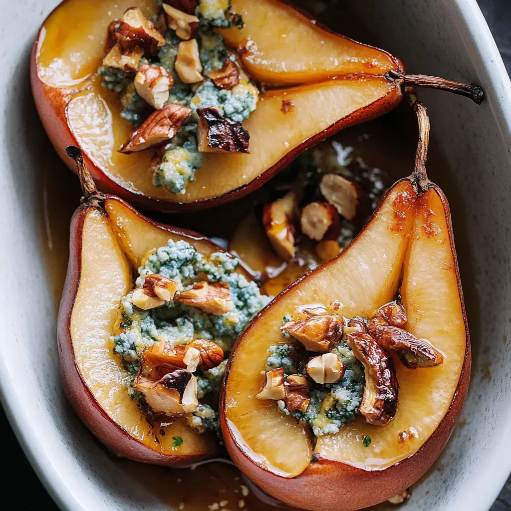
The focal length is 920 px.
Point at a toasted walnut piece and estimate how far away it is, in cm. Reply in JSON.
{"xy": [376, 380], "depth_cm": 25.2}
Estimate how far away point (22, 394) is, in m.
0.26
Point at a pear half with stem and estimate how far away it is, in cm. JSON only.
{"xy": [97, 321], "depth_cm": 26.6}
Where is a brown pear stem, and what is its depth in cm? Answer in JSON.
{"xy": [422, 140], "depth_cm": 28.1}
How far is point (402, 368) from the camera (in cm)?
26.1
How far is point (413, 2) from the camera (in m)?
0.29
